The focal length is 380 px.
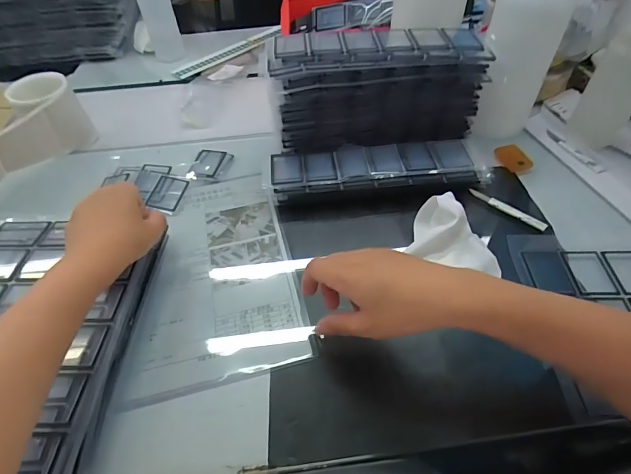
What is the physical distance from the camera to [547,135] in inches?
23.63

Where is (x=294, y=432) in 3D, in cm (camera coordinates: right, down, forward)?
(-1.9, 17.8, 34.4)

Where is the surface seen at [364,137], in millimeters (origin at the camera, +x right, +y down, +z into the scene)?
(72, -144, 546)

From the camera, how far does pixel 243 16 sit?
109.1 cm

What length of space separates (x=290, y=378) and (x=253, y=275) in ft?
0.45

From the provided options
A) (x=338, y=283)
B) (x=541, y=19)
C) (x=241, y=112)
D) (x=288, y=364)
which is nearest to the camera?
(x=338, y=283)

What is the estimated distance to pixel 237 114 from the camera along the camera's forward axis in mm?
748

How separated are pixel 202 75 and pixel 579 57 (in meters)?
0.68

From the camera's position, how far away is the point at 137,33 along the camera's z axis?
830mm

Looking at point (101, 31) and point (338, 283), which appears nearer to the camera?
point (338, 283)

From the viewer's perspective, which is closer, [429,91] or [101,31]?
[429,91]

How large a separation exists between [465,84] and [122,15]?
724 millimetres

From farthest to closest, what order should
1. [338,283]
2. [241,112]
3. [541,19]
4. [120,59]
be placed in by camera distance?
1. [120,59]
2. [241,112]
3. [541,19]
4. [338,283]

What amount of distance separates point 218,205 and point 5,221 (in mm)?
254

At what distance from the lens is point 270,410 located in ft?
1.17

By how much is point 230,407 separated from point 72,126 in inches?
20.66

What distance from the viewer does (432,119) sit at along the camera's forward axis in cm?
55.7

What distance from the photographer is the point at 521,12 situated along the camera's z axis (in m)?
0.51

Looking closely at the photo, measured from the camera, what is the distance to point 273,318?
16.54 inches

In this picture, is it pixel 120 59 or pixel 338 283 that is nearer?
pixel 338 283

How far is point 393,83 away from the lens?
505 millimetres

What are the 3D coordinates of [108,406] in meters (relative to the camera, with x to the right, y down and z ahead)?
(-0.185, 0.152, 0.337)

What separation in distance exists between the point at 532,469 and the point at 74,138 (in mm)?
1219
